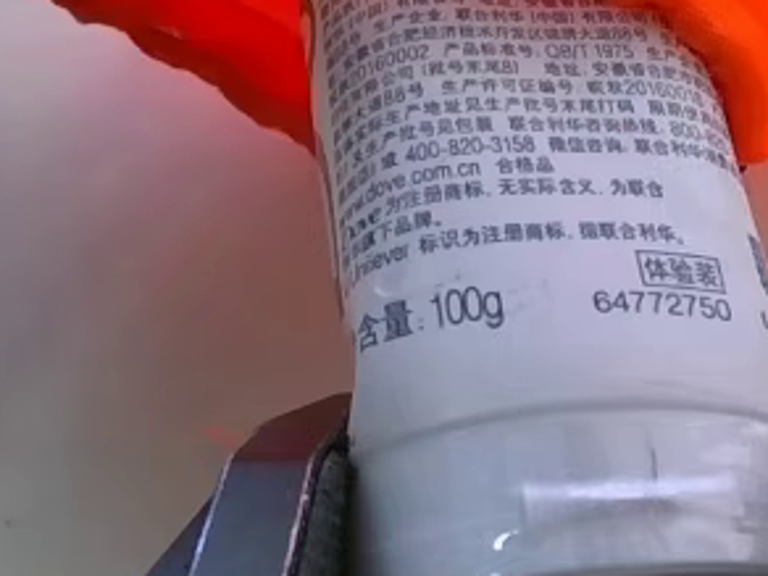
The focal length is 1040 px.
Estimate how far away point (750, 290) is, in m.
0.083
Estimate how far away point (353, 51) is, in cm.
8.9
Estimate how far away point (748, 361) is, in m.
0.078
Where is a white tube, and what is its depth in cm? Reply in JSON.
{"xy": [543, 280], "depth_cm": 7.6}
